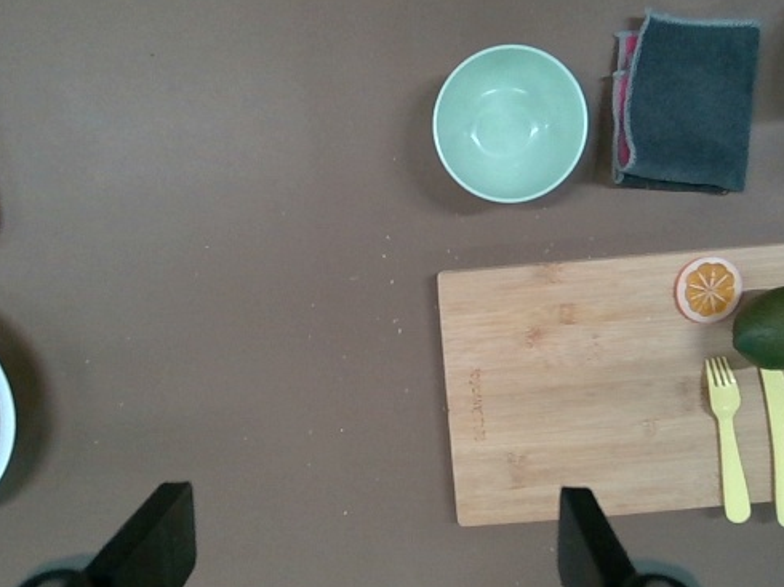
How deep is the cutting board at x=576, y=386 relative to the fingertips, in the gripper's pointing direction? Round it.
about 37 centimetres
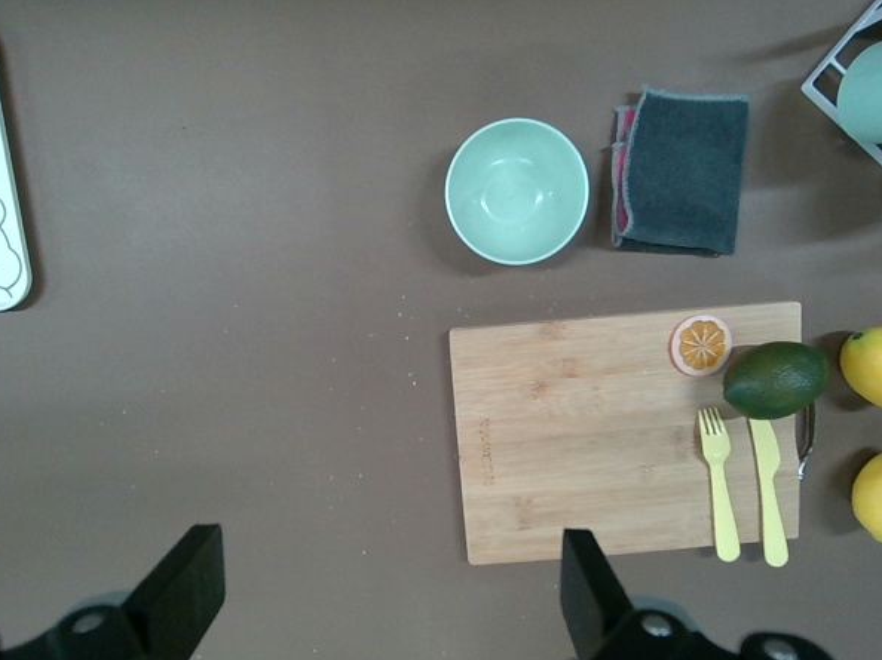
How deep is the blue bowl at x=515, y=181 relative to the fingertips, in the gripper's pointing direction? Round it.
about 37 centimetres
